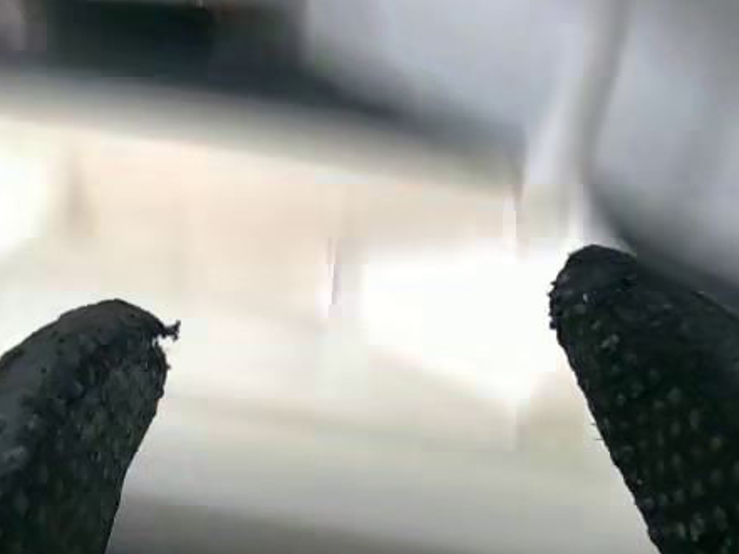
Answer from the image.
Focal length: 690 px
From the lens, the surface at x=699, y=335 is about 7.6 centimetres away.
The distance between the lens and the surface at x=691, y=467 is 7.4 centimetres.
Looking through the camera, the surface at x=98, y=325 is about 8.2 centimetres away.
The 3D distance between the surface at x=718, y=484 and the surface at x=604, y=392 comes to 1.9 centimetres.
The depth of the surface at x=610, y=382 is 8.6 centimetres.
